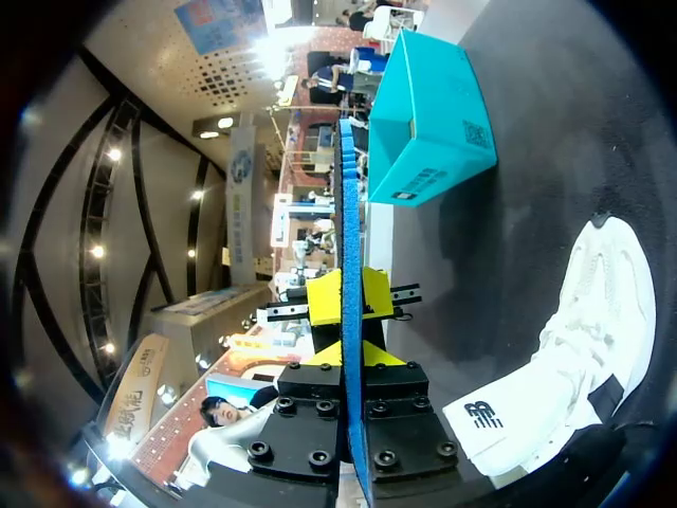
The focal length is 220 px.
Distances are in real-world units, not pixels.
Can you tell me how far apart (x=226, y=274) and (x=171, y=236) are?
2.781 metres

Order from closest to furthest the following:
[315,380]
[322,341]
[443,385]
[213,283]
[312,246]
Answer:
1. [315,380]
2. [322,341]
3. [443,385]
4. [312,246]
5. [213,283]

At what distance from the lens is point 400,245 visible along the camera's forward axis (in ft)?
2.463

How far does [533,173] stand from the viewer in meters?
0.196

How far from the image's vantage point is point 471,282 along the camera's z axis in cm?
34.8

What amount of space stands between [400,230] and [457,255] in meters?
0.373

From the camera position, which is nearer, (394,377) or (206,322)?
(394,377)

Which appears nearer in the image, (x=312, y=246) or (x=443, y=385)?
(x=443, y=385)

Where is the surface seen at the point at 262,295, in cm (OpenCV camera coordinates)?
(-302.6, 118.1, 693.2)

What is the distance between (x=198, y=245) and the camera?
5937 millimetres

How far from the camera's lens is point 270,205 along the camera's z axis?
6500 millimetres

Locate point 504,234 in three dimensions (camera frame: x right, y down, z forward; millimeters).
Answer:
(216, -37, 266)

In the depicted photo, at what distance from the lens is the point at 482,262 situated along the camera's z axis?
1.040 ft

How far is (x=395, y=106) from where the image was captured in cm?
52.2

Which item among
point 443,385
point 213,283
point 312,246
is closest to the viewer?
point 443,385

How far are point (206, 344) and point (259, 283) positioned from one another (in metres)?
3.123

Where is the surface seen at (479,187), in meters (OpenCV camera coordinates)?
(0.213, -0.122, 0.319)

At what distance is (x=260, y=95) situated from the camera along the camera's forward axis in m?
4.363

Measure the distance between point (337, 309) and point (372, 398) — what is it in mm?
55

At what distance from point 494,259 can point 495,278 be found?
2.9 centimetres

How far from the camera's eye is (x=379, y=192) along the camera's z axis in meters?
0.499

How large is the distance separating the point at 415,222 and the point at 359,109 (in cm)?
560.6
